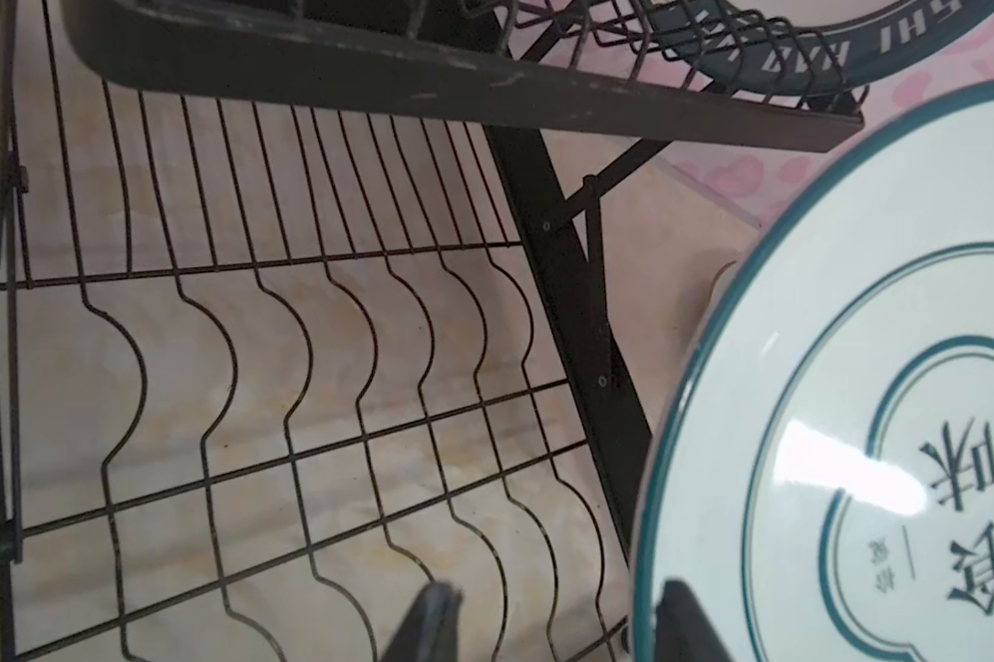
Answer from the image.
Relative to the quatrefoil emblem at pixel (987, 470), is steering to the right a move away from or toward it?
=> toward
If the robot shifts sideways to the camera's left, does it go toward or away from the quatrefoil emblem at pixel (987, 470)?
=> away from
